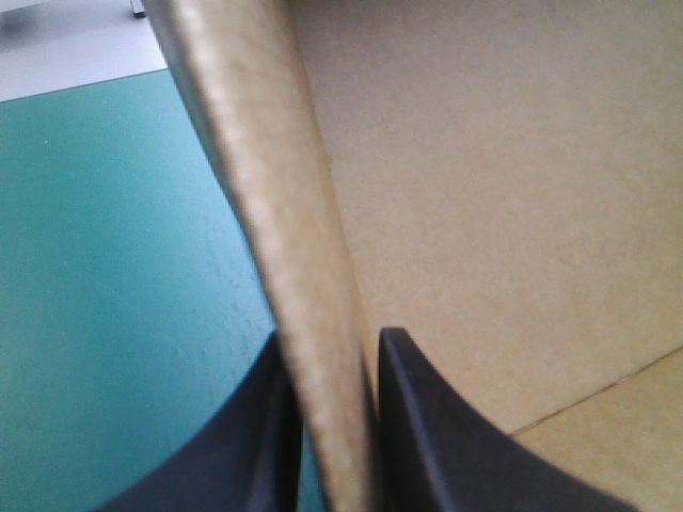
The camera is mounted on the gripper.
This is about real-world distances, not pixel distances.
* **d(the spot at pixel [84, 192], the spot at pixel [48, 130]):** 7.5 centimeters
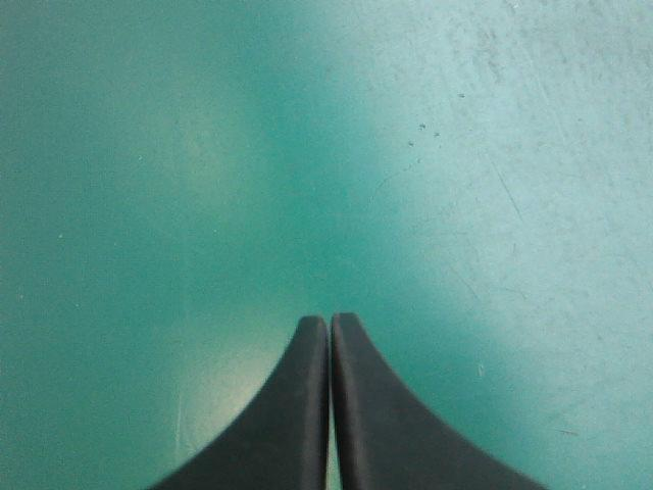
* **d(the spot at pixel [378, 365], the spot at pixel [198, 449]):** 26.6 centimeters
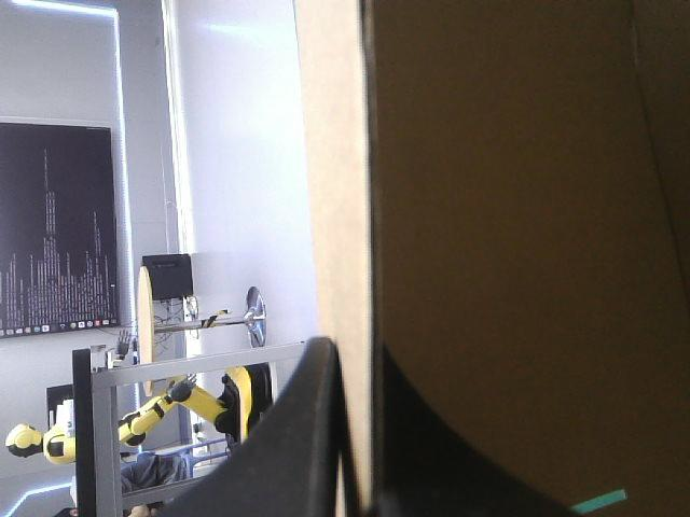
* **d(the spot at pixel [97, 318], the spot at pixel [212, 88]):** 163.9 centimeters
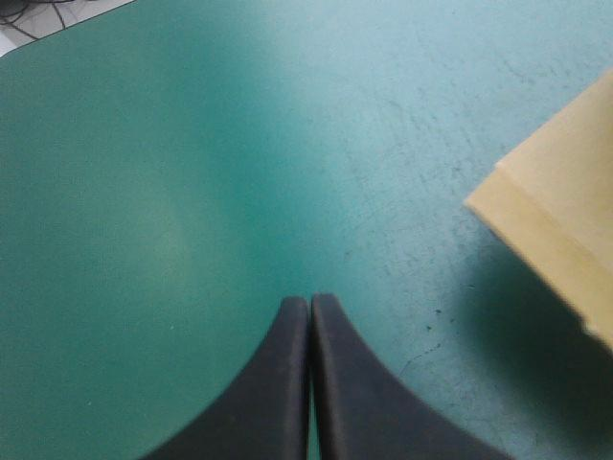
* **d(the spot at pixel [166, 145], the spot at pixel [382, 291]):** 24.9 centimeters
